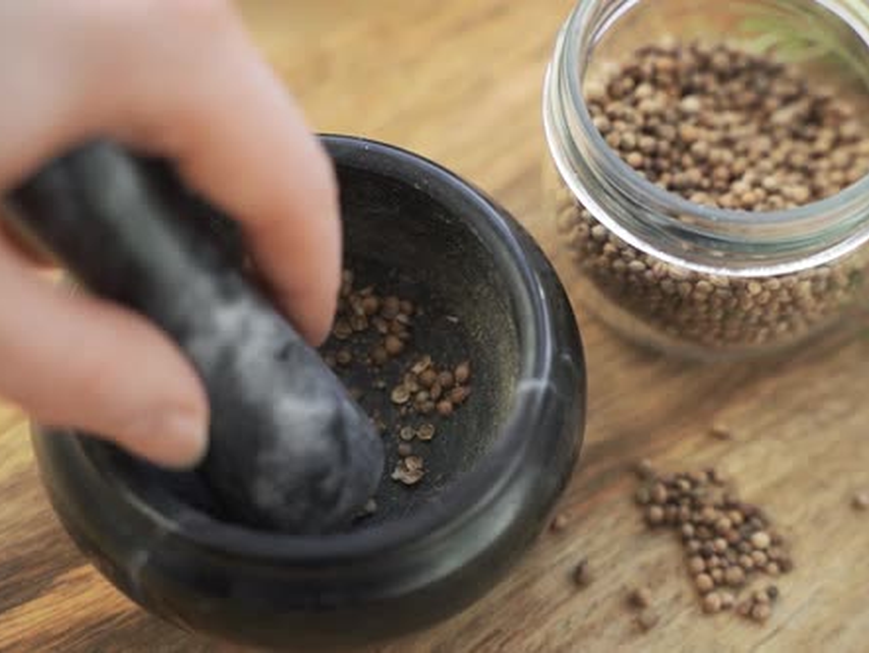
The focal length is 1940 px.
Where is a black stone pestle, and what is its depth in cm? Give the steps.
Location: (215, 327)
Endpoints: (65, 154), (352, 516)
Apparent span = √((352 − 65)² + (516 − 154)²) = 462 px
Physical span ≈ 9.3 cm
Distance = focal length × physical span / apparent span = 1940 × 9.3 / 462 = 39.1 cm
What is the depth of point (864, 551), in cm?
48.5
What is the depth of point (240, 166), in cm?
37.6
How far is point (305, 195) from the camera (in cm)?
38.7
